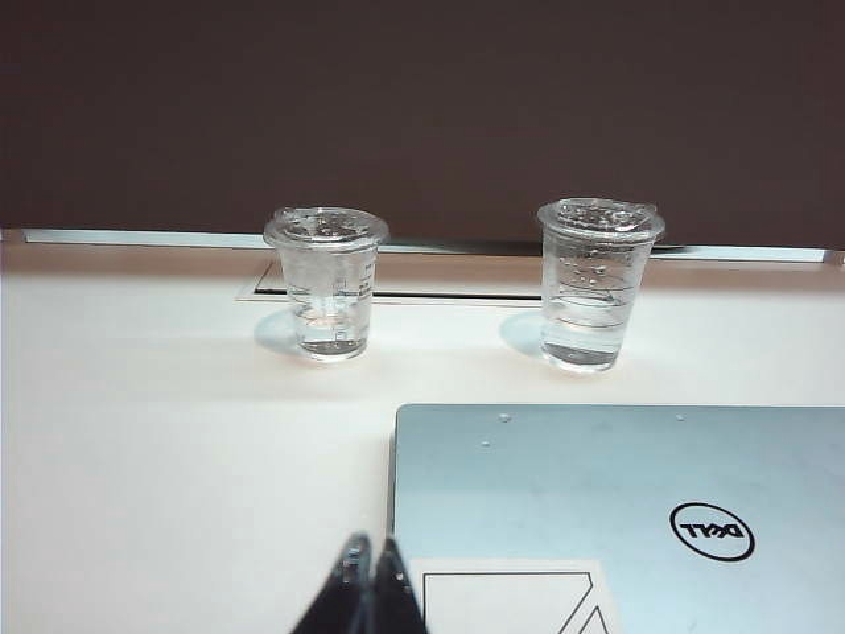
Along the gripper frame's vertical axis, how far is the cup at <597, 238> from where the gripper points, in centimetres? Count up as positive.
-8.0

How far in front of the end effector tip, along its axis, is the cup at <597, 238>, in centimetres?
34.4

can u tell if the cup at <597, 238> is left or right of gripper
right

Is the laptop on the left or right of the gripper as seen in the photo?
right

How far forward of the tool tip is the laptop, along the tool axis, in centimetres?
17.1

